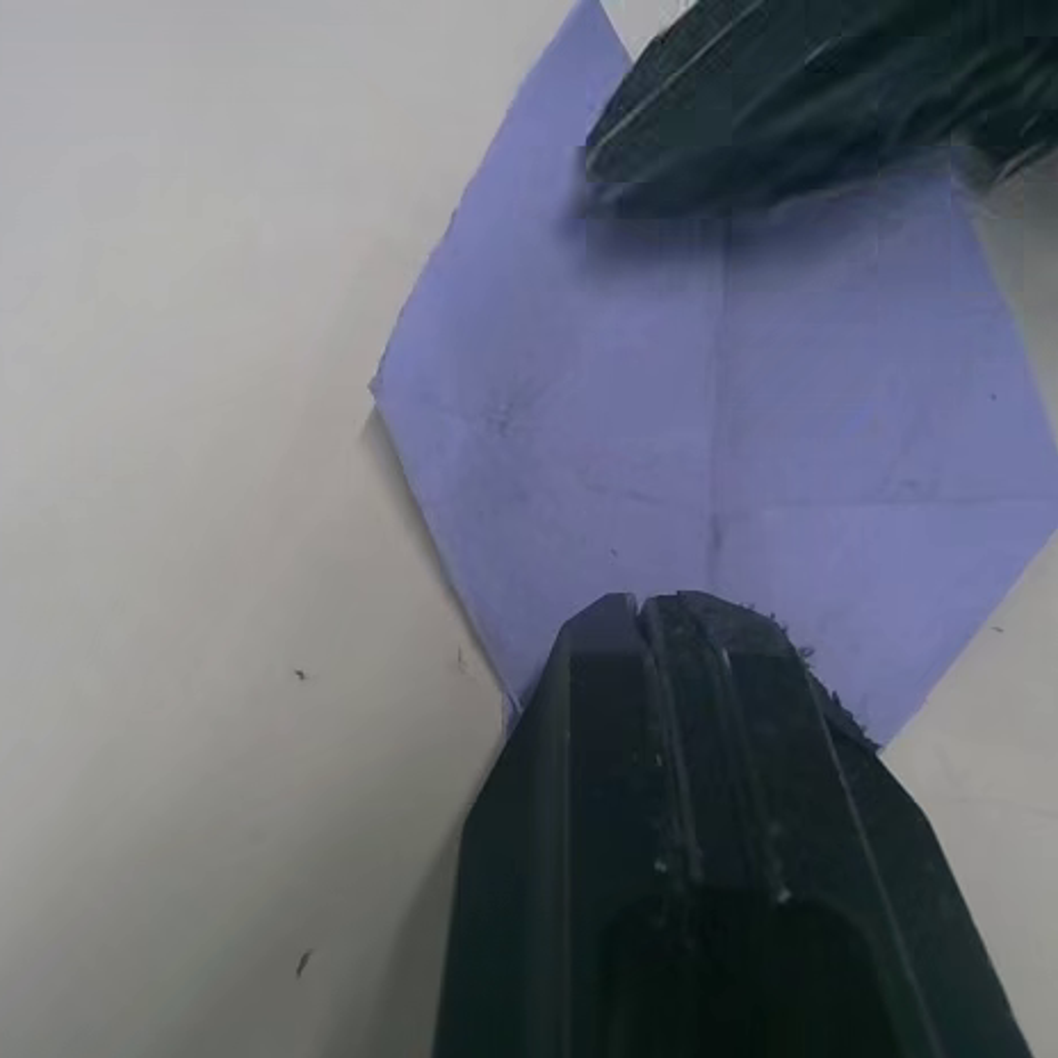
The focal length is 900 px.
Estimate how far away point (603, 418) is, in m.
0.109
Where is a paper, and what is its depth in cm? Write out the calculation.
Location: (776, 411)
Edges: (417, 286), (1020, 569)
Size in the image = √((1020 − 417)² + (569 − 286)²) = 666 px
Real size ≈ 8.3 cm
Distance = focal length × real size / size in the image = 900 × 8.3 / 666 = 11.2 cm
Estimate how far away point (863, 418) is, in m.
0.115
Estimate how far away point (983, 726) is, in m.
0.098
